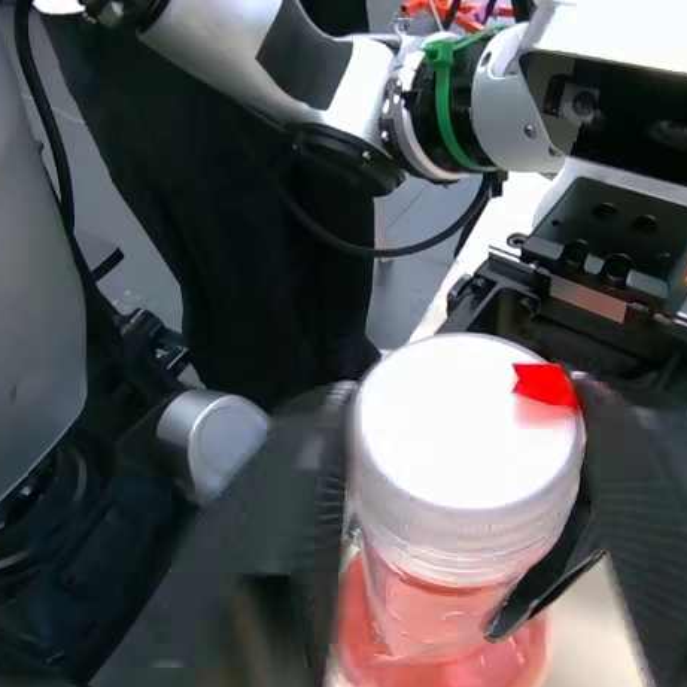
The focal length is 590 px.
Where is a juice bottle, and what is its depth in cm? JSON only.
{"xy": [464, 468], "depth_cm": 8.4}
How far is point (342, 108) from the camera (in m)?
0.29
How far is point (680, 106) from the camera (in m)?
0.11
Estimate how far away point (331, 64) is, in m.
0.28
